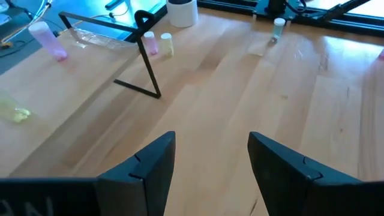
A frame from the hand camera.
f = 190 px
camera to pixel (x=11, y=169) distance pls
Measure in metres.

Roughly 0.231 metres.

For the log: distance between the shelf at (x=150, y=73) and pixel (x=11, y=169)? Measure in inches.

Roughly 10.3 inches.

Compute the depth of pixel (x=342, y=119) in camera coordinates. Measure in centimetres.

Roughly 39.0 centimetres.

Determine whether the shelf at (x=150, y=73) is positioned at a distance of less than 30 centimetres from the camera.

No.

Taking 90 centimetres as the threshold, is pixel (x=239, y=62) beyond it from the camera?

No.

